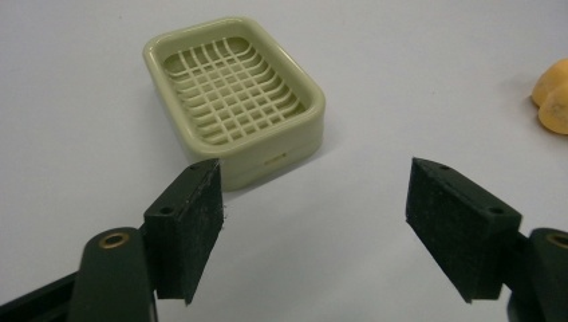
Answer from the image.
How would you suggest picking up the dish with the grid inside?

grip it by opposite outer sides

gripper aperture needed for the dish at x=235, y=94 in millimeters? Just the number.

83

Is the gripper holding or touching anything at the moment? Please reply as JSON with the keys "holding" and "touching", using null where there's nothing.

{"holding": null, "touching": null}

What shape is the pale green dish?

rectangular with rounded corners

